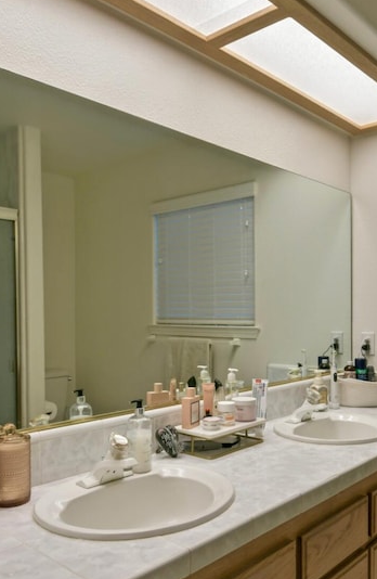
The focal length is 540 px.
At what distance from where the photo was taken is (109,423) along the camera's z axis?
1.55m

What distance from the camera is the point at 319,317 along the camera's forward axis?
255 cm

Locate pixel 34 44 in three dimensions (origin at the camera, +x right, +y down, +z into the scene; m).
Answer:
(-0.40, -0.63, 1.44)

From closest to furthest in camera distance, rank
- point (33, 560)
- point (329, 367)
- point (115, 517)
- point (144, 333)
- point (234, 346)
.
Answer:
point (33, 560) → point (115, 517) → point (144, 333) → point (234, 346) → point (329, 367)

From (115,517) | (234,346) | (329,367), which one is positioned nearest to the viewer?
(115,517)

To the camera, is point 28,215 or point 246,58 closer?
point 28,215

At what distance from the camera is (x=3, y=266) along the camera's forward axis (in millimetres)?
1381

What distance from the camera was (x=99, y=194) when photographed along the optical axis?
1613 millimetres

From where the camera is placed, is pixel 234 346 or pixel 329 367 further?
pixel 329 367

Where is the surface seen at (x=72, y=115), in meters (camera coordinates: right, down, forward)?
(-0.33, -0.49, 1.55)

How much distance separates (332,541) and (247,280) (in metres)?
1.04

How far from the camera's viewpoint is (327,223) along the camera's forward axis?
2.65 meters

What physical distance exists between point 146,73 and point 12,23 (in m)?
0.47

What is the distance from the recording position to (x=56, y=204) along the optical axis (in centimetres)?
150

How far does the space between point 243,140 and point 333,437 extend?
1.24m

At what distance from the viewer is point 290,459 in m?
1.60

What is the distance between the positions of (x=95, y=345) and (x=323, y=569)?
2.86 feet

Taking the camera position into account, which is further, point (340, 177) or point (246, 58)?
point (340, 177)

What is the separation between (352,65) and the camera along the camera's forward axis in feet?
6.81

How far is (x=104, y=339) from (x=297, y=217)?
1.22 m

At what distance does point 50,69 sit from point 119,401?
3.11ft

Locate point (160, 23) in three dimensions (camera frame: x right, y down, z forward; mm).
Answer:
(-82, -794, 1660)

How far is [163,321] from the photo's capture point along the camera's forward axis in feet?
5.92
